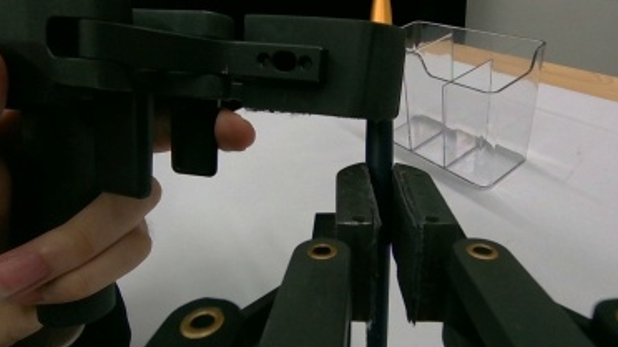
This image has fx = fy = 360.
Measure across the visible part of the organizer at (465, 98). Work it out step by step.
True size ≈ 12.0 cm
Endpoints: (454, 175), (476, 31)
Size in the image = √((476 - 454)² + (175 - 31)²) = 146 px
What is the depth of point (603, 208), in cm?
25.3
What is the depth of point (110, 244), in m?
0.141
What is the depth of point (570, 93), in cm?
37.8
